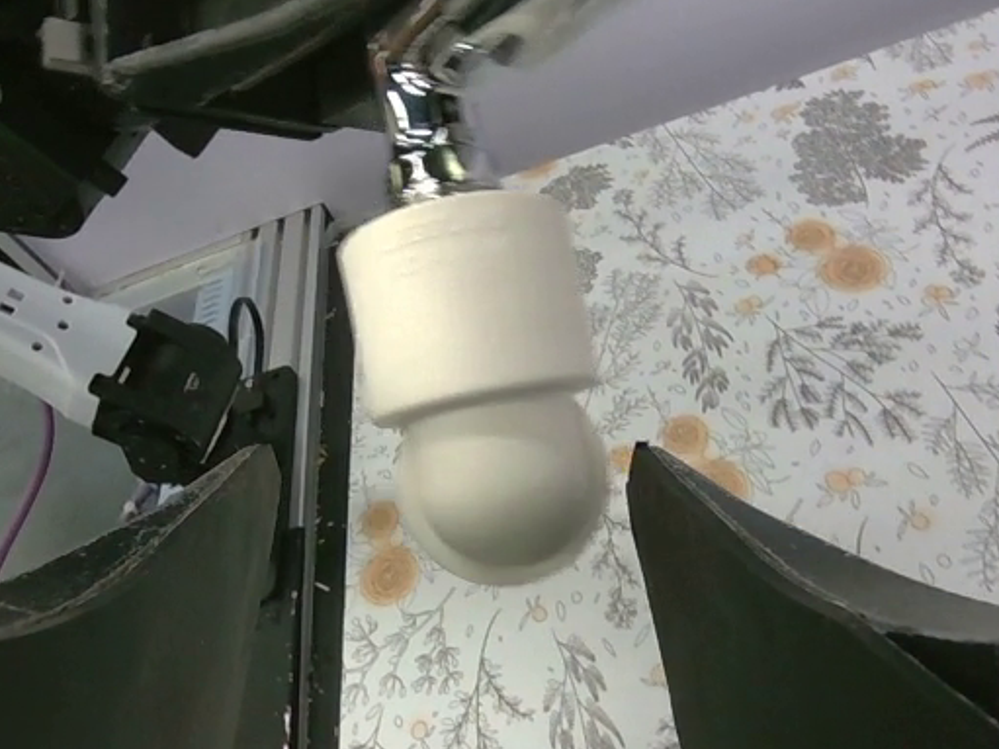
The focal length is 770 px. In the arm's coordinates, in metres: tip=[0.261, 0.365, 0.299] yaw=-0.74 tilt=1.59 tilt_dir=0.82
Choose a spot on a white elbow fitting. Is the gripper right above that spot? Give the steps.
White elbow fitting: at (468, 309)
Spot straight below the gripper: (451, 466)
Error right in the image ~ 0.017 m
Error up in the image ~ -0.007 m, after correcting for the viewing angle (in raw pixels, the point is above the landing spot)
Image right, in the arm's axes = (cos(yaw), sin(yaw)) = (cos(-0.74), sin(-0.74)) = (0.738, -0.674)
Image up, in the arm's axes = (-sin(yaw), cos(yaw)) = (0.674, 0.738)
Move = error right * image right + error up * image up = 0.017 * (0.738, -0.674) + (-0.007) * (0.674, 0.738) = (0.008, -0.017) m
Goal = tip + move = (0.261, 0.365) + (0.008, -0.017) = (0.269, 0.348) m
Length of the move = sqrt(0.008**2 + (-0.017)**2) = 0.019 m
Lined up (within 0.02 m)? 0.019 < 0.02, so yes
